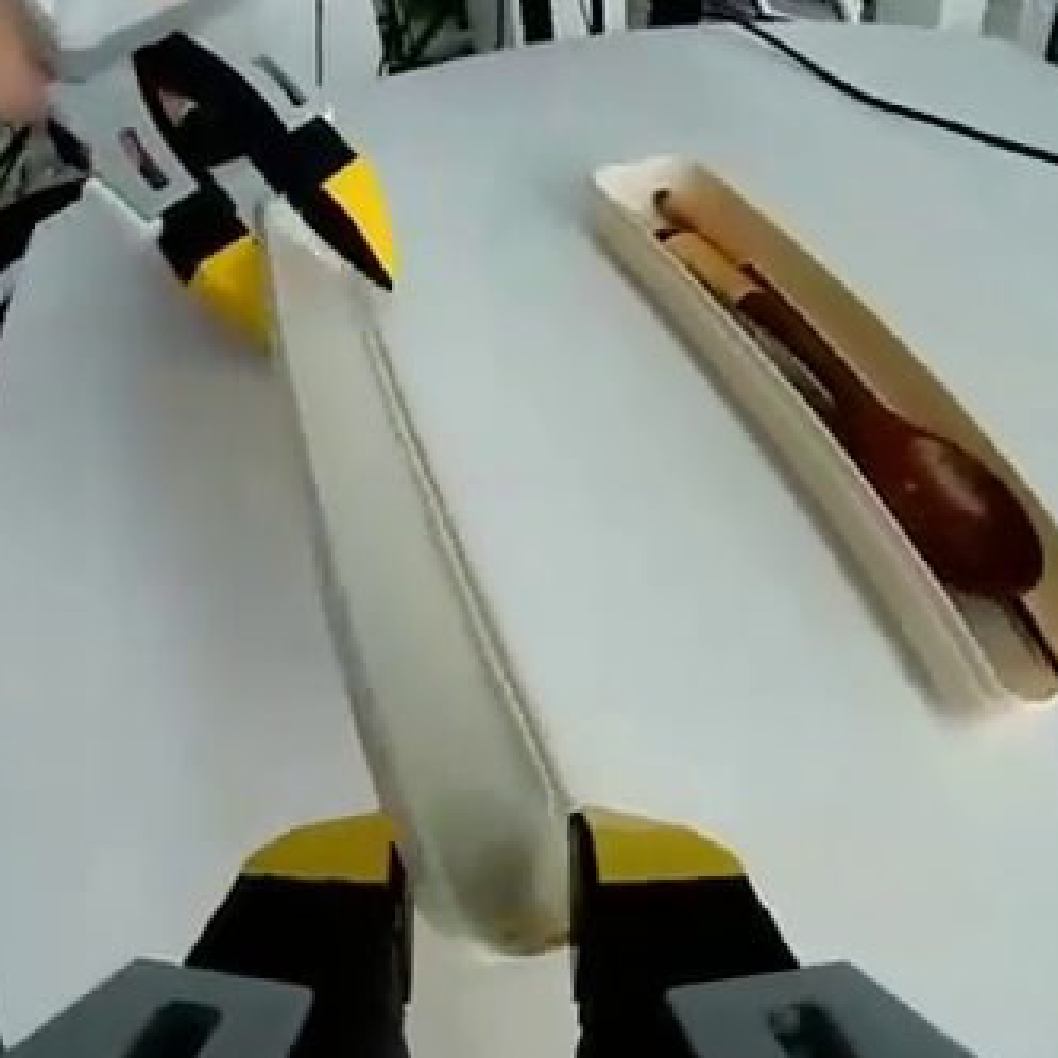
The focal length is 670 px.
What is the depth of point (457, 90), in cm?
38.8
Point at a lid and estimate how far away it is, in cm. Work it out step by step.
Pixel: (412, 549)
Edge pixels: (327, 608), (462, 559)
Span in the image = √((462 - 327)² + (608 - 559)²) = 144 px
Actual span ≈ 3.5 cm
Distance = focal length · actual span / span in the image = 670 · 3.5 / 144 = 16.3 cm
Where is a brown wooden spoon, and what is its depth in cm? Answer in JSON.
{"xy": [948, 505], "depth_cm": 14.3}
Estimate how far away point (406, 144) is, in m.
0.339
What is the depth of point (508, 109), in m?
0.357
